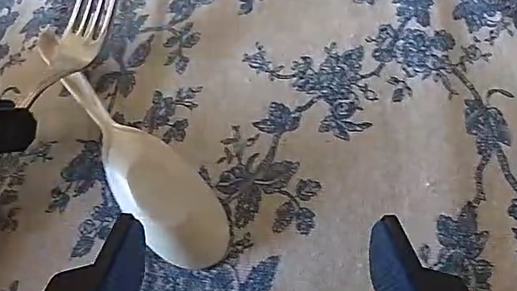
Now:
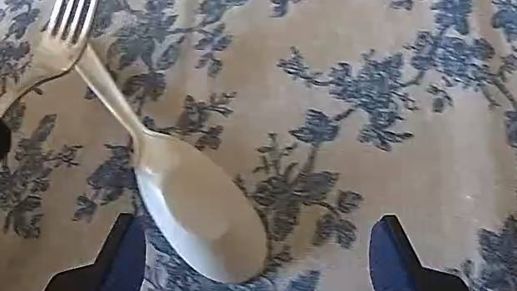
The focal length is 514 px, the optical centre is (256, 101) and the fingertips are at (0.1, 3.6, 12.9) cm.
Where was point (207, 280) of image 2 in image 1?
[171, 266]
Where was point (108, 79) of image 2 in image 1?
[81, 77]
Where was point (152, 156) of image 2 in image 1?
[120, 149]
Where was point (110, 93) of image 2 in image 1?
[83, 90]
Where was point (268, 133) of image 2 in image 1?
[231, 125]
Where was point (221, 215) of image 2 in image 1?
[184, 204]
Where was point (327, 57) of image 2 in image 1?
[290, 51]
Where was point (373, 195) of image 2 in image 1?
[332, 183]
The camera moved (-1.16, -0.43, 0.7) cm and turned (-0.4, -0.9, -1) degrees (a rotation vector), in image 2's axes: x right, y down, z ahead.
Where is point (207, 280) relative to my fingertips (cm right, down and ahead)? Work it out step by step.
In image 1: (171, 266)
Lens distortion: too large to triangulate
Estimated depth: about 17.0 cm
Right of the camera: about -1.7 cm
Down from the camera: about 6.2 cm
From the fingertips = (right, down, depth) - fingertips = (-1.7, 6.2, 17.0) - (0.1, 3.6, 12.9) = (-1.8, 2.6, 4.1) cm
Is that point where the fingertips would close? no
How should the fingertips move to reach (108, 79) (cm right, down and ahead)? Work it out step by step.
In image 1: (81, 77)
Lens distortion: too large to triangulate
Estimated depth: about 22.4 cm
Right of the camera: about -6.7 cm
Down from the camera: about -1.0 cm
From the fingertips = (right, down, depth) - fingertips = (-6.7, -1.0, 22.4) - (0.1, 3.6, 12.9) = (-6.8, -4.6, 9.5) cm
Is that point where the fingertips would close? no
